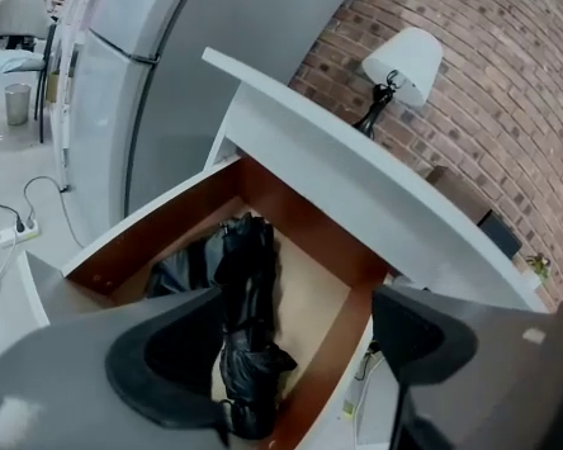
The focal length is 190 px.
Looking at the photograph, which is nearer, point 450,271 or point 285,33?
point 450,271

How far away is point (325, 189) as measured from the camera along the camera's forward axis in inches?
7.94

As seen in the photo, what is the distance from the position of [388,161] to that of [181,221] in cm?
27.4

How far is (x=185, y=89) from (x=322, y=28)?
53.6 cm

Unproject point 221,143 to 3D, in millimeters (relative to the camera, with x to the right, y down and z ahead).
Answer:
(-85, -109, 246)

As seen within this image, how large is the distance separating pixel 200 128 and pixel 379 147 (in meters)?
0.485

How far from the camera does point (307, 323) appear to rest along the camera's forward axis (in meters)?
0.284

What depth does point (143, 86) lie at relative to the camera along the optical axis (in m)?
0.258

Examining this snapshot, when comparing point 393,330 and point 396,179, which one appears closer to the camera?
point 393,330

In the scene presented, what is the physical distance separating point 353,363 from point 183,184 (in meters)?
0.289

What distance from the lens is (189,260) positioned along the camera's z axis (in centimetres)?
21.2

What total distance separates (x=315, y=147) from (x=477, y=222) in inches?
23.91

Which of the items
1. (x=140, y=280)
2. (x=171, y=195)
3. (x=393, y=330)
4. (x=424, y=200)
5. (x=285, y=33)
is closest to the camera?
(x=393, y=330)

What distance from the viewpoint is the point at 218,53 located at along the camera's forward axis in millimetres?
142

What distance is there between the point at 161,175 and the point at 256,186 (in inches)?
12.66

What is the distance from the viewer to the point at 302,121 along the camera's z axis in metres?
0.177

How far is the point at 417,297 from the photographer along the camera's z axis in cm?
6.2

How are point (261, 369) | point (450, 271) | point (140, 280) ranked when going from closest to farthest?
point (450, 271)
point (261, 369)
point (140, 280)

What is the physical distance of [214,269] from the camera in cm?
21.0

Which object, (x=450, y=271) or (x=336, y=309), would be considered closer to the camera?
(x=450, y=271)

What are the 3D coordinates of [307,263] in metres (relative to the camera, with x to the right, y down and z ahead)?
(0.045, 0.068, 0.339)

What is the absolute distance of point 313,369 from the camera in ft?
0.757

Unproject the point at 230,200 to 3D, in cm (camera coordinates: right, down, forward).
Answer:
(-9.6, -4.3, 35.3)
